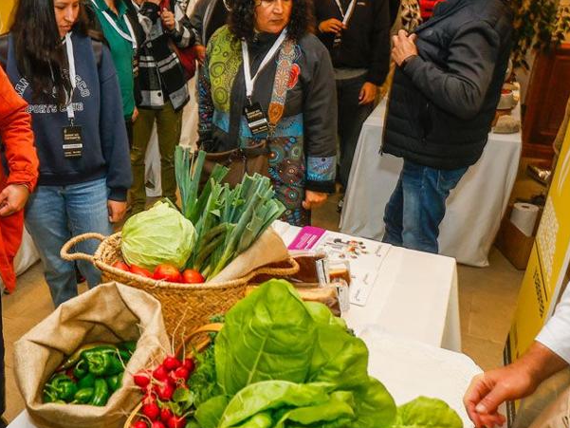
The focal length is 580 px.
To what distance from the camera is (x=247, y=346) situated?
2.80 ft

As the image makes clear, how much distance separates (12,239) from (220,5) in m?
2.76

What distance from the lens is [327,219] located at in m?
4.22

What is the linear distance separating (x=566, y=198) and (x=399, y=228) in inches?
43.9

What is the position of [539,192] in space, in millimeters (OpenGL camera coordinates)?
(2020, 170, -4908)

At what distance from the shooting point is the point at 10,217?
71.3 inches

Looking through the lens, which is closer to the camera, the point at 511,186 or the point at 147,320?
the point at 147,320

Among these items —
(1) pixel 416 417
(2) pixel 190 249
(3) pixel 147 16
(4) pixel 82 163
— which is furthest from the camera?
(3) pixel 147 16

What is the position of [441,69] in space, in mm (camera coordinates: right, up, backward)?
(618, 576, -2427)

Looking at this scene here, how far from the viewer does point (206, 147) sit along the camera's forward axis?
257 cm

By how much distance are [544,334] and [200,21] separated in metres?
3.81

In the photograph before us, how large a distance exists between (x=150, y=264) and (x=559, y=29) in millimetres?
5087

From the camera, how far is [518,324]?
2.57 meters

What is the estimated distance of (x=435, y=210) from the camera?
2.83 m

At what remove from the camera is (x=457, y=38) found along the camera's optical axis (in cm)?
233

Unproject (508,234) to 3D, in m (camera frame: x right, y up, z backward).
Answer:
(1.41, -0.14, -3.86)

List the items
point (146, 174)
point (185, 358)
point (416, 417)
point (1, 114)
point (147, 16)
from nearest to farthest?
1. point (416, 417)
2. point (185, 358)
3. point (1, 114)
4. point (147, 16)
5. point (146, 174)

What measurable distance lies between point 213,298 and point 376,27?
10.0 ft

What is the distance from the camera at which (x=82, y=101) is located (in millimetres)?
2070

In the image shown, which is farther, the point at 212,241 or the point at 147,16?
the point at 147,16

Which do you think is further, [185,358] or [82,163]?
[82,163]

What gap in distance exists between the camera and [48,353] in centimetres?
108

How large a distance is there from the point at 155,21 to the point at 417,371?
9.08ft
